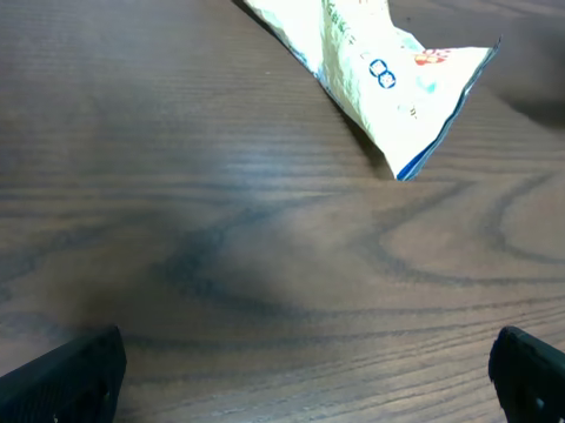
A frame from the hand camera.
point x=6, y=146 depth - 205 millimetres
lens-to-point x=291, y=202 distance - 232 millimetres
Euclidean distance point x=523, y=84 to point x=389, y=52 - 194 millimetres
